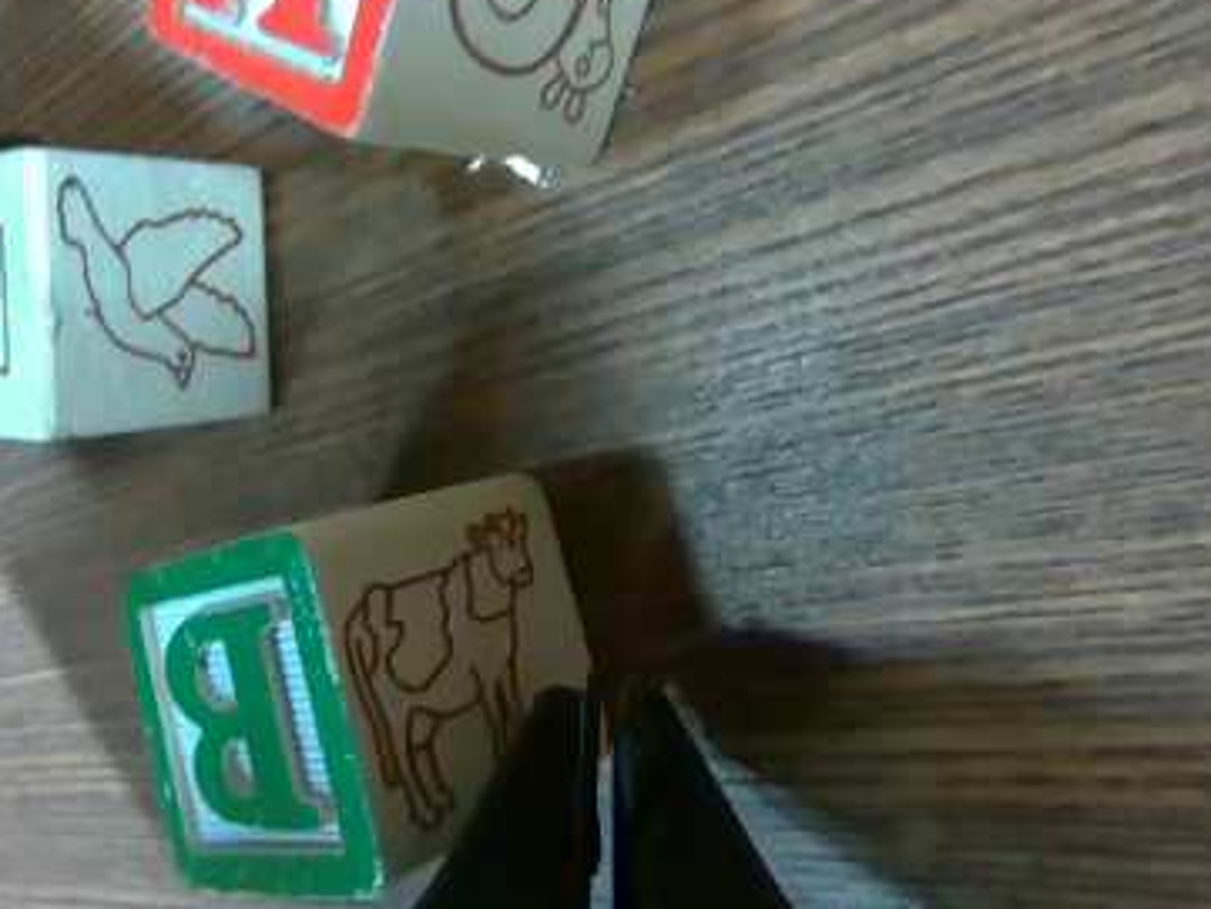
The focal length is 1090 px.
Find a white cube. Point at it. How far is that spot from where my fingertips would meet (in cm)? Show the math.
Where the fingertips would meet: at (601, 735), depth ~ 9.5 cm
White cube: at (82, 253), depth ~ 11.2 cm
Forward = object depth - fingertip depth = 11.2 - 9.5 = 1.7 cm
Right of the fingertips ~ -5.4 cm
Down from the fingertips ~ -4.3 cm
Straight-line distance = sqrt(forward**2 + right**2 + down**2) = sqrt(1.7**2 + (-5.4)**2 + (-4.3)**2) = 7.1 cm
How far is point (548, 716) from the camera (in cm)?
8.4
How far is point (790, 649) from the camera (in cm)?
9.5
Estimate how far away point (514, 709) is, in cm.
9.7
